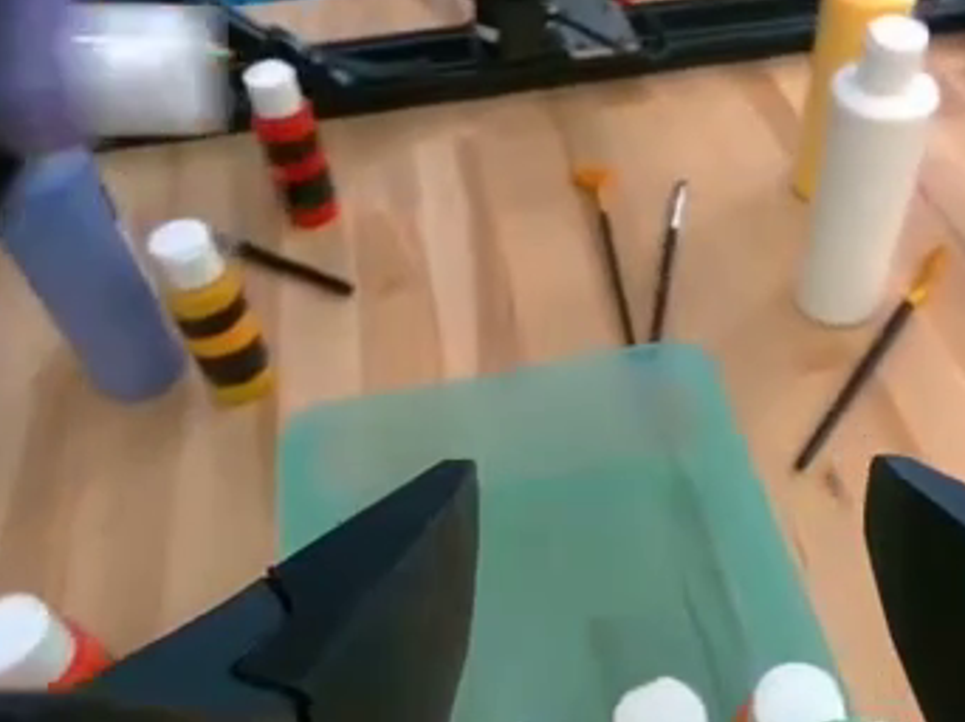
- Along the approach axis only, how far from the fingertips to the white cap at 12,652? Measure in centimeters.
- 13 centimeters
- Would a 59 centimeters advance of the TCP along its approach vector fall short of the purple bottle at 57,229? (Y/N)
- N
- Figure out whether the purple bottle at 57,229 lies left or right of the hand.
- left
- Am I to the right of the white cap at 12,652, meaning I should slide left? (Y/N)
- Y
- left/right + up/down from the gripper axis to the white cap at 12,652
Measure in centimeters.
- 19 centimeters left, then 13 centimeters down
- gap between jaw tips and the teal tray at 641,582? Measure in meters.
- 0.30 meters
